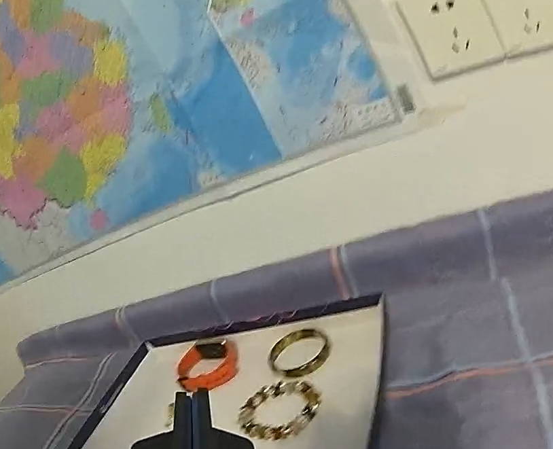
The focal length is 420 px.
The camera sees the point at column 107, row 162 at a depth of 50.3 cm.
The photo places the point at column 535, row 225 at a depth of 38.7 cm.
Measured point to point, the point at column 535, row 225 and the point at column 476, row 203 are 7.2 cm apart.
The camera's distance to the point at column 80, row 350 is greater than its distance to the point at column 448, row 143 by 21.4 cm.
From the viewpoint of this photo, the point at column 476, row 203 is 42.0 cm away.
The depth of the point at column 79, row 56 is 44.3 cm.
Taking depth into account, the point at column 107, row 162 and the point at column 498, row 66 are 47.1 cm apart.
